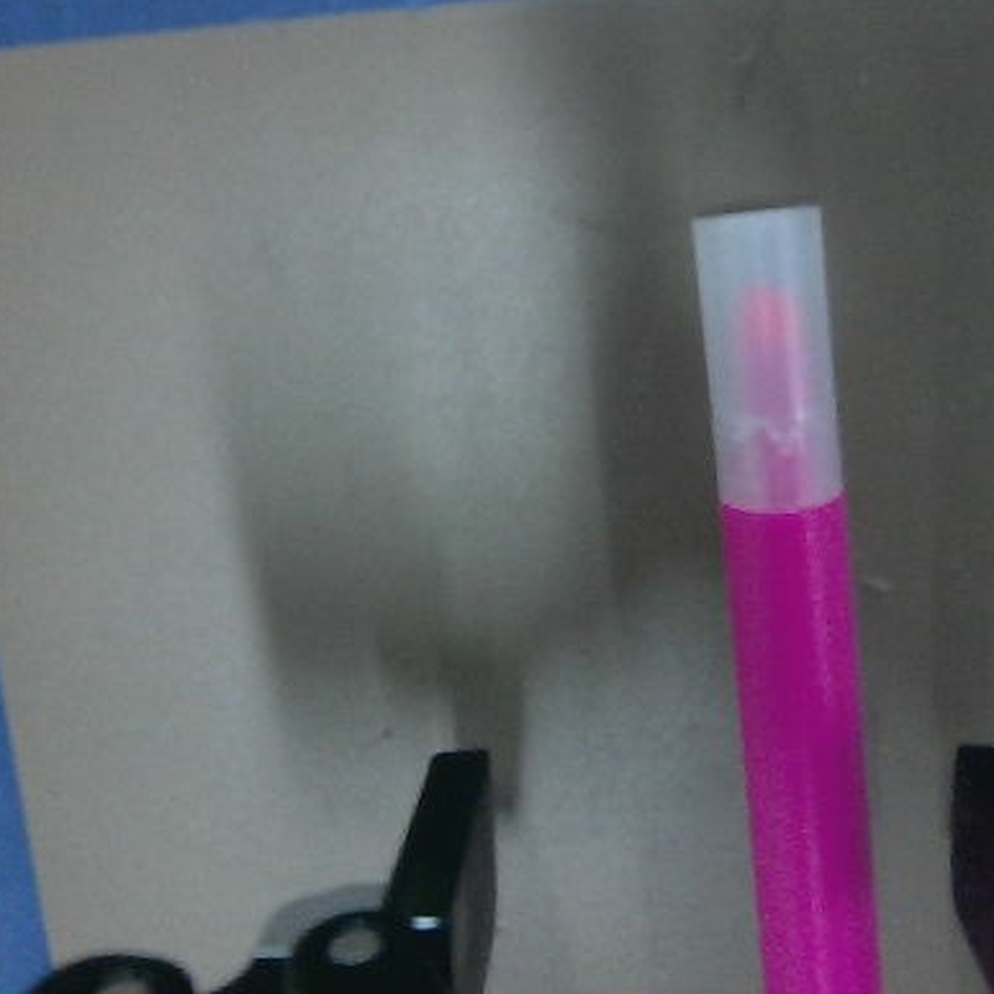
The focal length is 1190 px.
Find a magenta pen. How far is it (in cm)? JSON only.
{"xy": [761, 273], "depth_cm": 14.4}
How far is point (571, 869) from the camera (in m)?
0.162
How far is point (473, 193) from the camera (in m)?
0.148
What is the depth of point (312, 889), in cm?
16.3
